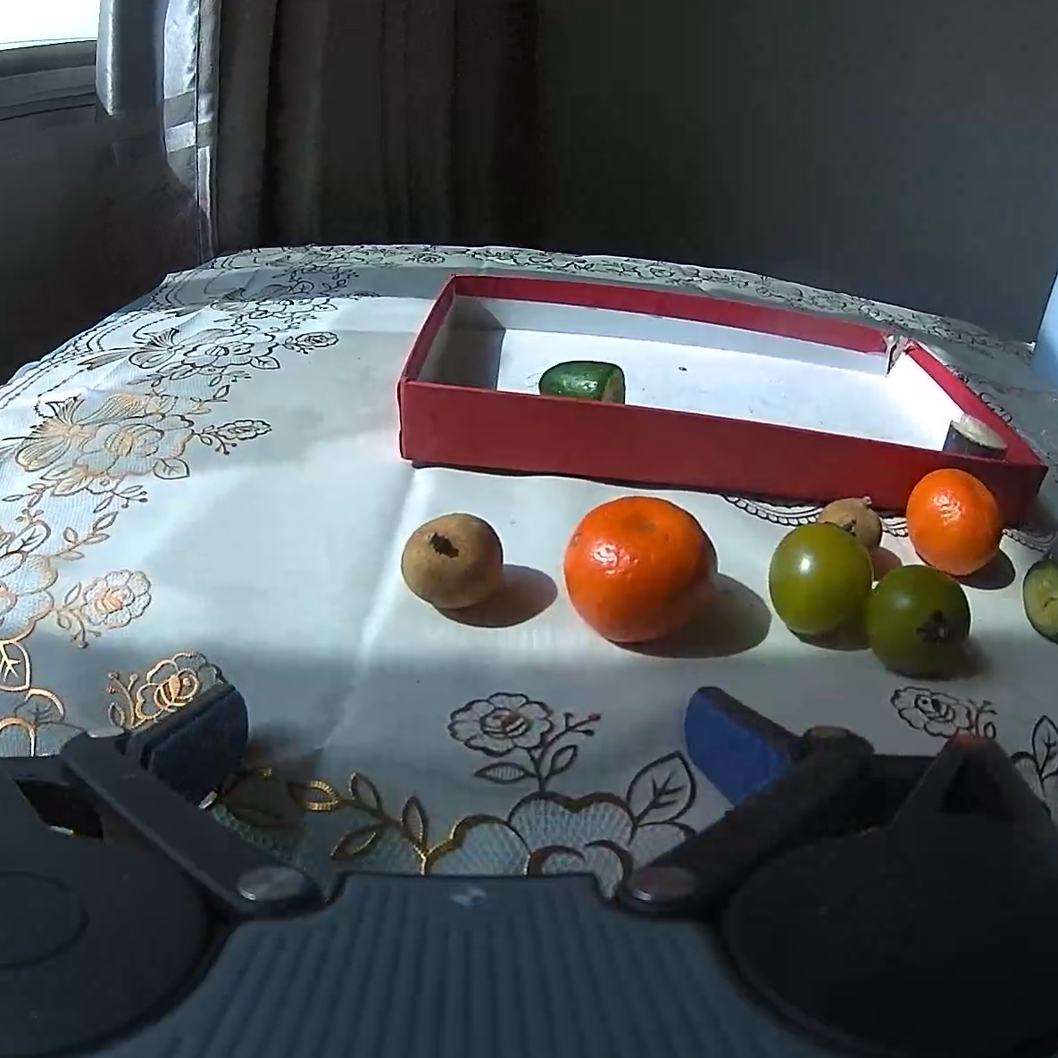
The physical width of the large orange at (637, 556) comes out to four centimetres.
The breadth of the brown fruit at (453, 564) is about three centimetres.
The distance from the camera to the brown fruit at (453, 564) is eighteen centimetres.
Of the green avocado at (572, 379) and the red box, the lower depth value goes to the green avocado.
